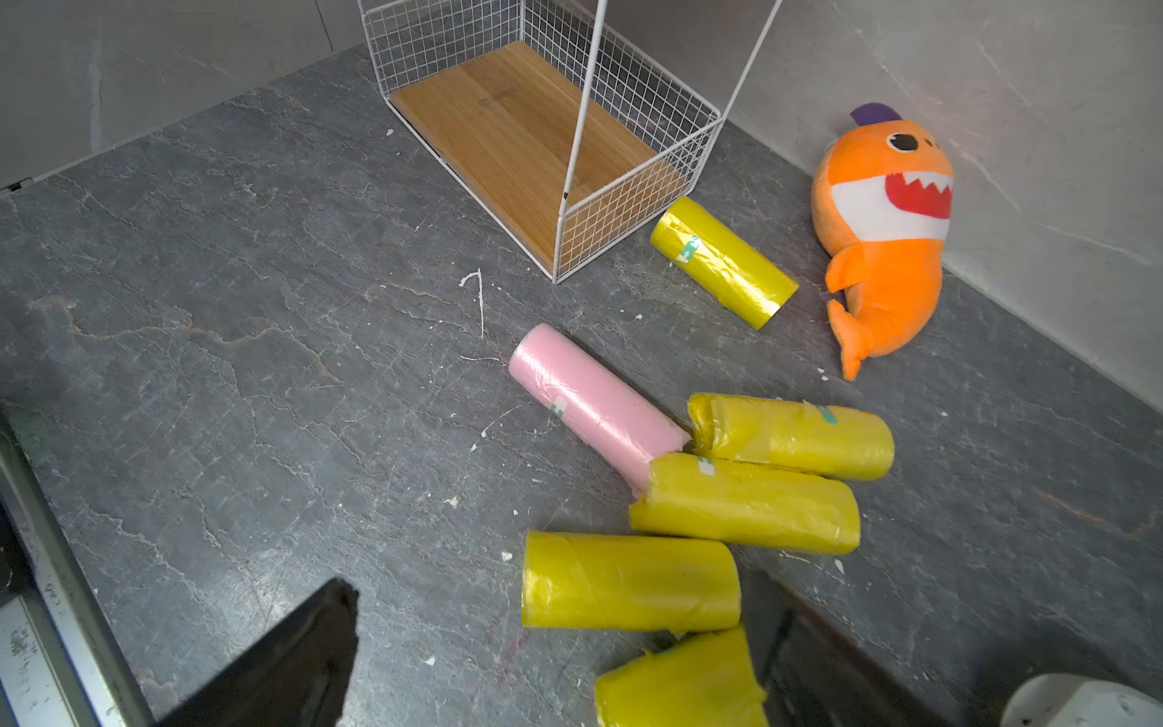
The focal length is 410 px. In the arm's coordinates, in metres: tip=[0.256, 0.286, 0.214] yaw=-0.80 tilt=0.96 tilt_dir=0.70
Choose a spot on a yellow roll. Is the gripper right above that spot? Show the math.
Yellow roll: pixel (599, 581)
Where the gripper would land: (535, 596)
Offset right in the image: about 0.037 m
Offset up in the image: about 0.007 m
Image right, in the arm's axes = (cos(yaw), sin(yaw)) = (cos(-0.80), sin(-0.80)) = (0.697, -0.717)
Image up, in the arm's axes = (-sin(yaw), cos(yaw)) = (0.717, 0.697)
Move = offset right * image right + offset up * image up = 0.037 * (0.697, -0.717) + 0.007 * (0.717, 0.697) = (0.031, -0.022) m
Target = tip + move = (0.256, 0.286) + (0.031, -0.022) = (0.287, 0.264) m
Distance to move = sqrt(0.031^2 + (-0.022)^2) = 0.038 m
Lined up (within 0.02 m)? 0.038 >= 0.02, so no
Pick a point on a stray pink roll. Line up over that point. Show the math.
Stray pink roll: pixel (587, 397)
Where the gripper would land: (535, 596)
Offset right in the image: about 0.032 m
Offset up in the image: about 0.118 m
Image right, in the arm's axes = (cos(yaw), sin(yaw)) = (cos(-0.80), sin(-0.80)) = (0.697, -0.717)
Image up, in the arm's axes = (-sin(yaw), cos(yaw)) = (0.717, 0.697)
Move = offset right * image right + offset up * image up = 0.032 * (0.697, -0.717) + 0.118 * (0.717, 0.697) = (0.107, 0.059) m
Target = tip + move = (0.256, 0.286) + (0.107, 0.059) = (0.363, 0.345) m
Distance to move = sqrt(0.107^2 + 0.059^2) = 0.122 m
Already lined up (within 0.02 m)? 0.122 >= 0.02, so no
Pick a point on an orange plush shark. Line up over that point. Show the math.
Orange plush shark: pixel (882, 190)
Where the gripper would land: (535, 596)
Offset right in the image: about 0.285 m
Offset up in the image: about 0.289 m
Image right, in the arm's axes = (cos(yaw), sin(yaw)) = (cos(-0.80), sin(-0.80)) = (0.697, -0.717)
Image up, in the arm's axes = (-sin(yaw), cos(yaw)) = (0.717, 0.697)
Move = offset right * image right + offset up * image up = 0.285 * (0.697, -0.717) + 0.289 * (0.717, 0.697) = (0.406, -0.003) m
Target = tip + move = (0.256, 0.286) + (0.406, -0.003) = (0.662, 0.283) m
Distance to move = sqrt(0.406^2 + (-0.003)^2) = 0.406 m
Already lined up (within 0.02 m)? 0.406 >= 0.02, so no
